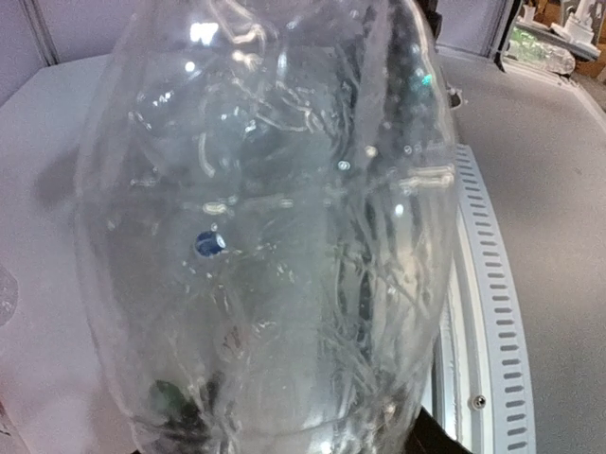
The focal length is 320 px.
Prompt: I want to know how far pixel (568, 249) is from the camera. [meters] Leave out the unit.
Response: 0.257

Prompt: Estimate the distance from the camera to pixel (114, 154). [meters] Leave out the unit.
Response: 0.329

Prompt: Which of these two is further from the camera: pixel (412, 434), pixel (531, 425)?
Response: pixel (531, 425)

Prompt: So which is further, pixel (68, 404) or pixel (455, 206)?
Response: pixel (455, 206)

Prompt: What depth does the camera see pixel (151, 287) at? [meters] Leave out the unit.
Response: 0.234

Prompt: Between pixel (114, 154) and pixel (68, 404), what's the distance? [meters] Leave out the unit.
Response: 0.270

